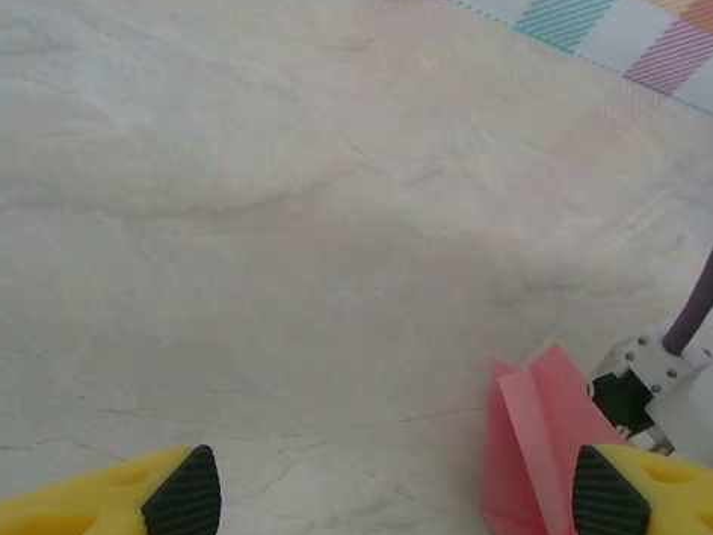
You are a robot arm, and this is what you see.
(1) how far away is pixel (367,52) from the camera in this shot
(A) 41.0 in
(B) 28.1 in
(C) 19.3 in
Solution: C
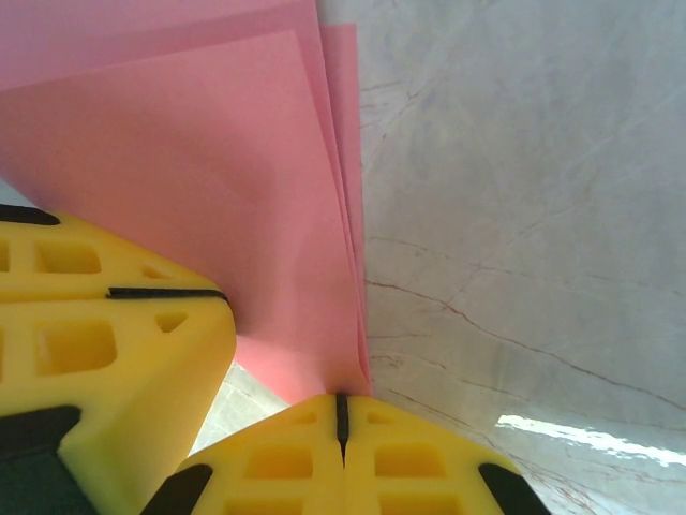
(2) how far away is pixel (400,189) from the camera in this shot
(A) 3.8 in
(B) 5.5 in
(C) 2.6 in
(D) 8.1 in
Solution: C
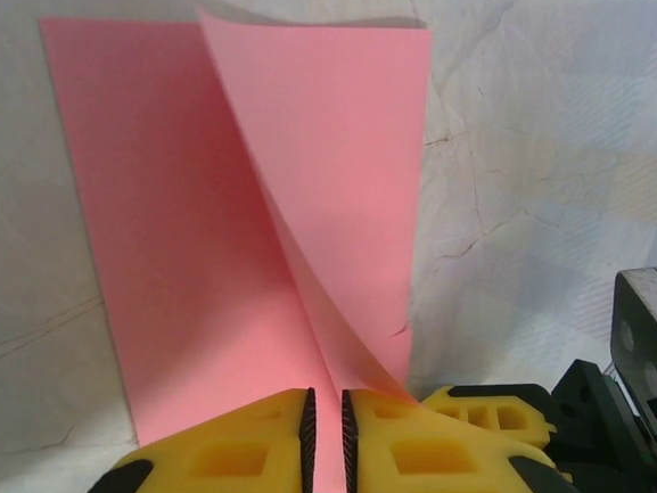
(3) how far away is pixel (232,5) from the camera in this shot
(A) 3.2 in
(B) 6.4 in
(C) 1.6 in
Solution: A
